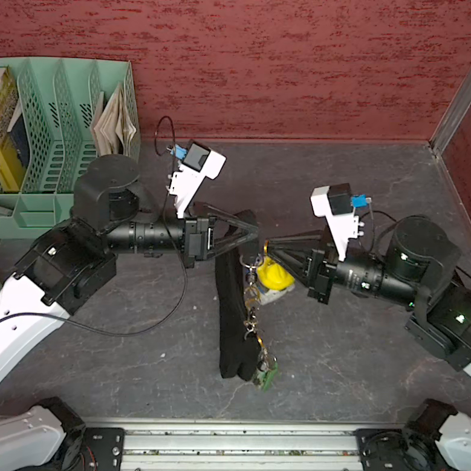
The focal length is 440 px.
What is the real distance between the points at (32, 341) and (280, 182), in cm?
80.4
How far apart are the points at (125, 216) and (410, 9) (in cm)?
82.9
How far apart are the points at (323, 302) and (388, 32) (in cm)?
71.9
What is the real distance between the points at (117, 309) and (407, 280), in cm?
61.7
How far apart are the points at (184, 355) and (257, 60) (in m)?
0.687
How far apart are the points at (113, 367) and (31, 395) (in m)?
0.153
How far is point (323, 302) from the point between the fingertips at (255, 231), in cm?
12.4
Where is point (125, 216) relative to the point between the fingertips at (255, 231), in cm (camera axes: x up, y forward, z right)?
2.5, -7.7, -15.4
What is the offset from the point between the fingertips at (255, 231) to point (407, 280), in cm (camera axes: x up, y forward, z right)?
-5.1, -5.7, 17.2
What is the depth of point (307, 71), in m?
1.091
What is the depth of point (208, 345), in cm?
88.1
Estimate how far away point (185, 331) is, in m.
0.893
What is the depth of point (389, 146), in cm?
122.5
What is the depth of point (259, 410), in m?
0.803
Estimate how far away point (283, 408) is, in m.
0.805
